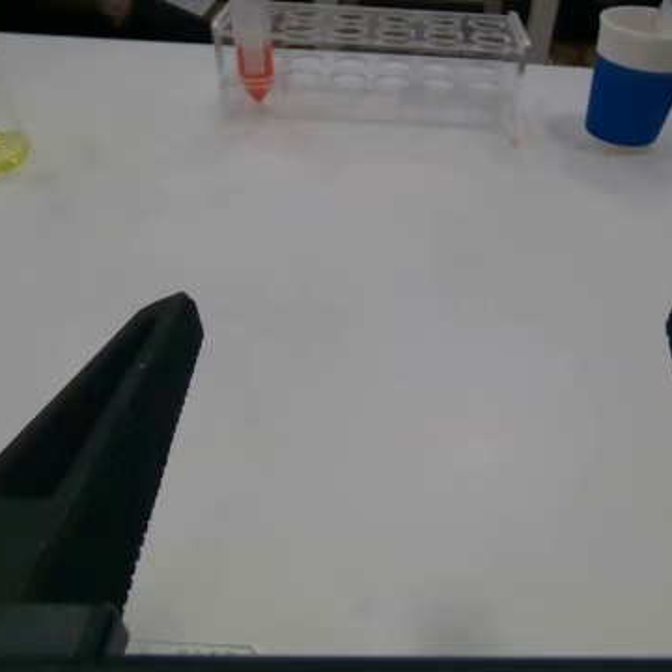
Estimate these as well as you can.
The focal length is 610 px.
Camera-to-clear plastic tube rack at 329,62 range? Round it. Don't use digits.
forty-seven centimetres

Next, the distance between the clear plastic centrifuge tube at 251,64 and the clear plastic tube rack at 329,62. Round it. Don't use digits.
six centimetres

